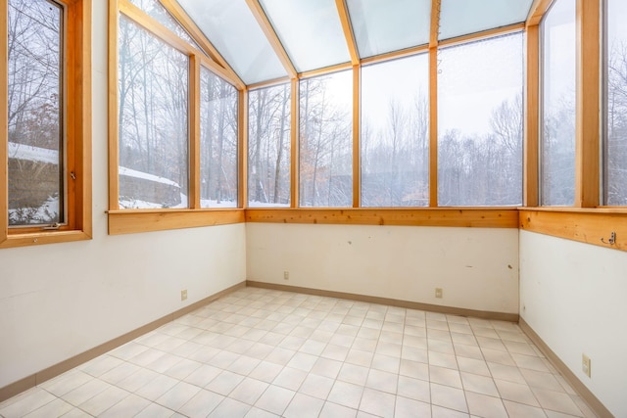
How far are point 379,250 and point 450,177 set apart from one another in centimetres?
112

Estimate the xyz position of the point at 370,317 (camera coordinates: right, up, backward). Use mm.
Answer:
(596, -1131, -2734)

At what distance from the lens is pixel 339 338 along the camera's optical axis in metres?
2.31

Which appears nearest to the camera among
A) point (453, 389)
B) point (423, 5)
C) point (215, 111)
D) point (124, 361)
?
point (453, 389)

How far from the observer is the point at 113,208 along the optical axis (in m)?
2.15

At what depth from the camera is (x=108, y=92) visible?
83.0 inches

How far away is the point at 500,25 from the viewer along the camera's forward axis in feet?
8.87

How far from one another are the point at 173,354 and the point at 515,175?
3.55m

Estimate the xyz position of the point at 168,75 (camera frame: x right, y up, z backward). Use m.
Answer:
(-1.52, 1.39, -2.75)

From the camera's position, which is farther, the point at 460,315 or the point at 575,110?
the point at 460,315

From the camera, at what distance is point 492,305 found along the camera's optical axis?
2.68m

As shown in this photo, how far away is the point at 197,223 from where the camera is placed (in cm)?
298

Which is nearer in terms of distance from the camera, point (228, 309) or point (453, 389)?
point (453, 389)

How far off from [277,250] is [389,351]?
1973 mm

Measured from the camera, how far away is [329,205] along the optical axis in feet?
11.3

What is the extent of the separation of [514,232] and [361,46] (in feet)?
8.64

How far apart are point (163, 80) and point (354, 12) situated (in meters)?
2.10

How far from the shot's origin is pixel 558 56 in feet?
7.19

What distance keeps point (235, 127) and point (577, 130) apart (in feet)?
11.6

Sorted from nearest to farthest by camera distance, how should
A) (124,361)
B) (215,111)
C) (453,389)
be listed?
1. (453,389)
2. (124,361)
3. (215,111)

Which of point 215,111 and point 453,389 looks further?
point 215,111

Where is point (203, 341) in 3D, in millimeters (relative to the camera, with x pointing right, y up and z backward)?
(-948, -1138, -2262)

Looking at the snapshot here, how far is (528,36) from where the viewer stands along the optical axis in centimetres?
258
